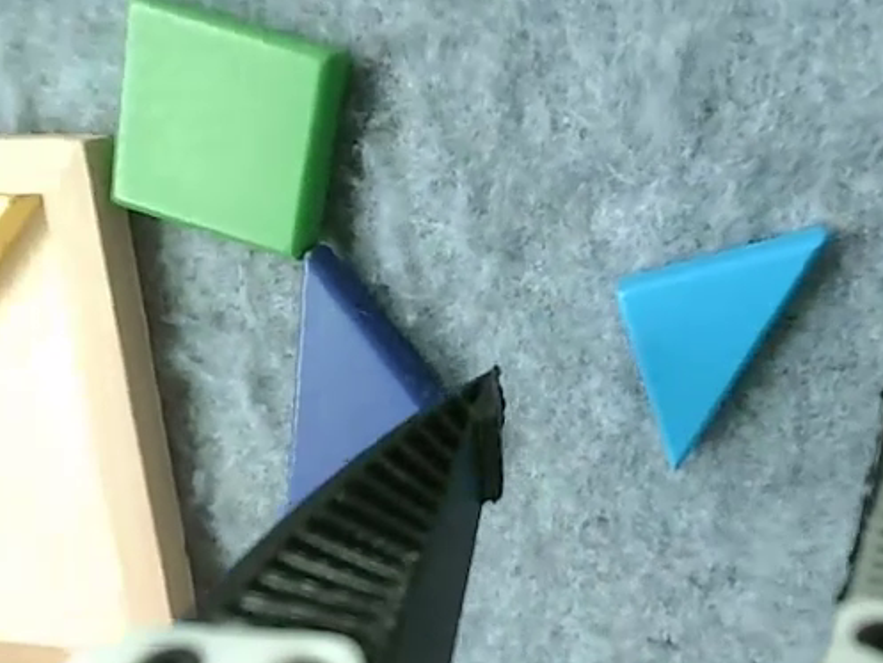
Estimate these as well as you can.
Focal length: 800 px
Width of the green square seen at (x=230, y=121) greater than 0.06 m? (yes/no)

no

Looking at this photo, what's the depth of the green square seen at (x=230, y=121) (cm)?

13 cm

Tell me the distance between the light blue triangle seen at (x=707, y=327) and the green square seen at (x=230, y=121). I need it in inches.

3 in

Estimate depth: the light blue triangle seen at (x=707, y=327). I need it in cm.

13 cm

